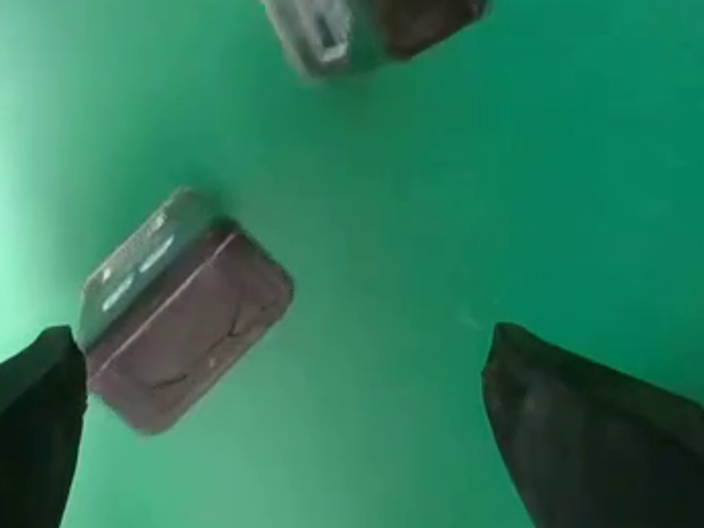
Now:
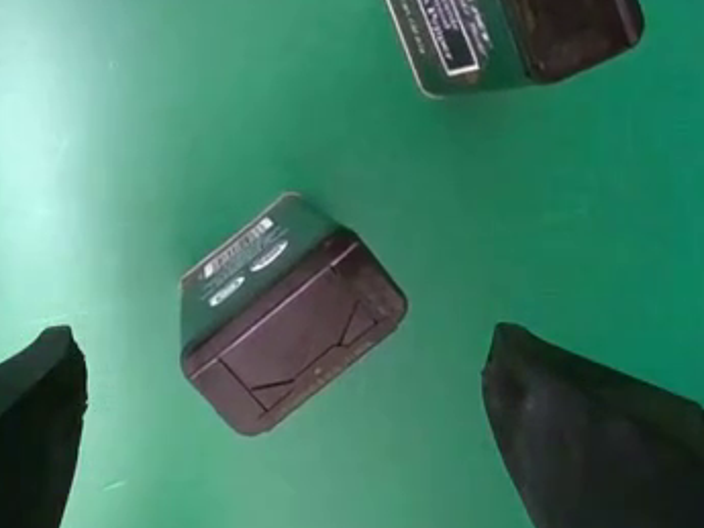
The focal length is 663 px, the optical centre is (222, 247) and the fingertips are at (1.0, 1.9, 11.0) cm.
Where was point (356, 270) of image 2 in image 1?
[238, 259]
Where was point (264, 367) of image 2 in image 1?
[159, 365]
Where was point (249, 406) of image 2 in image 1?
[149, 406]
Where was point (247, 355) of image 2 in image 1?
[141, 355]
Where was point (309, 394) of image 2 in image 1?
[205, 387]
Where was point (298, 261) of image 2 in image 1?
[181, 257]
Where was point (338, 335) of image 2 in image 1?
[229, 325]
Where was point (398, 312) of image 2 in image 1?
[286, 296]
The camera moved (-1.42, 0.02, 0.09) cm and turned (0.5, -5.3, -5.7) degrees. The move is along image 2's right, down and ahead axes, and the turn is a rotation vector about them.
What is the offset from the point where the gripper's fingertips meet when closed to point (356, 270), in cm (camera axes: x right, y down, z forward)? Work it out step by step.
Same point in image 1: (238, 259)
Lens distortion: small
Corrected for the turn = (238, 259) rotated by (-0.5, 5.3, 5.7) degrees = (298, 269)
Parallax in x = 298 − 356 = -58 px
Pixels from centre = 298 − 222 = 76 px
Depth = (focal length × move right − pixels from centre × move ahead) / parallax = (663 × (-1.42) − 76 × 0.09) / (-58) = (-941.46 − 6.84) / (-58) = -948.3 / (-58) = 16.3 cm
Right of the camera = (x − centre x) × depth / focal length = (356 − 222) × 16.3 / 663 = 3.3 cm
Down from the camera = (y − centre y) × depth / focal length = (270 − 247) × 16.3 / 663 = 0.6 cm
From the fingertips = (right, down, depth) − fingertips = (3.3, 0.6, 16.3) − (1.0, 1.9, 11.0) = (2.3, -1.3, 5.3) cm
Between the fingers? no
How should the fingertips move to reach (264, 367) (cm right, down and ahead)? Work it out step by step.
Same point in image 1: (159, 365)
Lens distortion: small
Corrected for the turn = (159, 365) rotated by (-0.5, 5.3, 5.7) degrees = (209, 367)
Parallax in x = 209 − 264 = -55 px
Pixels from centre = 209 − 222 = -13 px
Depth = (focal length × move right − pixels from centre × move ahead) / parallax = (663 × (-1.42) − (-13) × 0.09) / (-55) = (-941.46 − (-1.17)) / (-55) = -940.29 / (-55) = 17.1 cm
Right of the camera = (x − centre x) × depth / focal length = (264 − 222) × 17.1 / 663 = 1.1 cm
Down from the camera = (y − centre y) × depth / focal length = (367 − 247) × 17.1 / 663 = 3.1 cm
From the fingertips = (right, down, depth) − fingertips = (1.1, 3.1, 17.1) − (1.0, 1.9, 11.0) = (0.1, 1.2, 6.1) cm
Between the fingers? no
